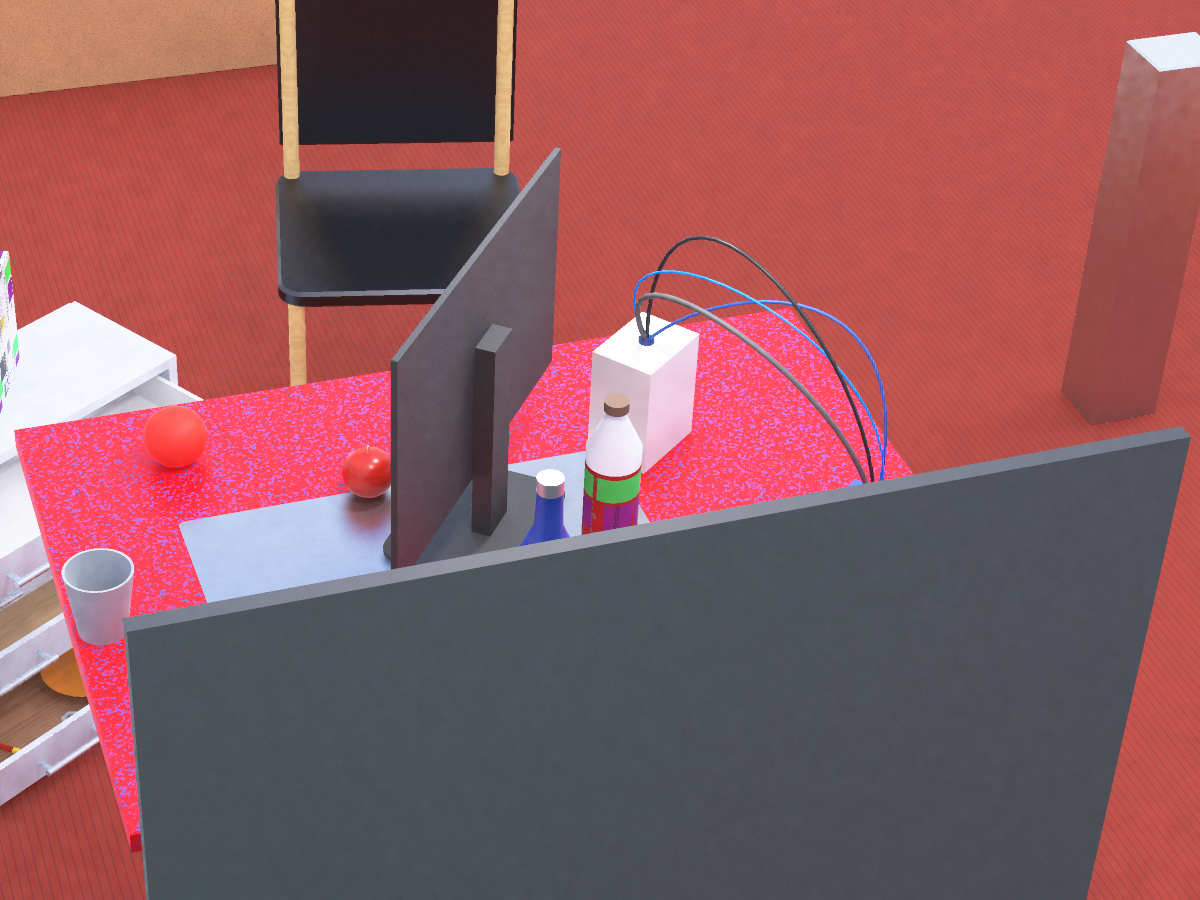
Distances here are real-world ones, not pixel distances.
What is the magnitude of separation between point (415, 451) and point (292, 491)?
1.270 ft

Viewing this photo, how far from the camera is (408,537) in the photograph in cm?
285.8

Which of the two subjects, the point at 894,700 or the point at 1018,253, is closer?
the point at 894,700

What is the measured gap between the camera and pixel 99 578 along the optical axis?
2.915m

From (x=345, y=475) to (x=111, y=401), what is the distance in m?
1.087

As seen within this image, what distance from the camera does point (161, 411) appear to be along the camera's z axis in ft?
10.348

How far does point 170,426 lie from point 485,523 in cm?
41.7

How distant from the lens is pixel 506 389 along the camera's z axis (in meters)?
2.997

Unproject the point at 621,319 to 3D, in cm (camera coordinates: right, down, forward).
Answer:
(4.3, -26.2, 507.0)

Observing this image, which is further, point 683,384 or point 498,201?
point 498,201

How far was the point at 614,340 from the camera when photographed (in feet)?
10.422

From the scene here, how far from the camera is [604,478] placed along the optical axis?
2.994 meters

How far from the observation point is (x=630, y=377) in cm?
314.2

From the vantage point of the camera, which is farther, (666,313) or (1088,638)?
(666,313)

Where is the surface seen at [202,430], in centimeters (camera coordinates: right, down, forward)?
(-49.7, -2.4, 315.6)

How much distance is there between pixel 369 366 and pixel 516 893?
2.356 metres

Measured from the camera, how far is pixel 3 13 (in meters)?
5.578
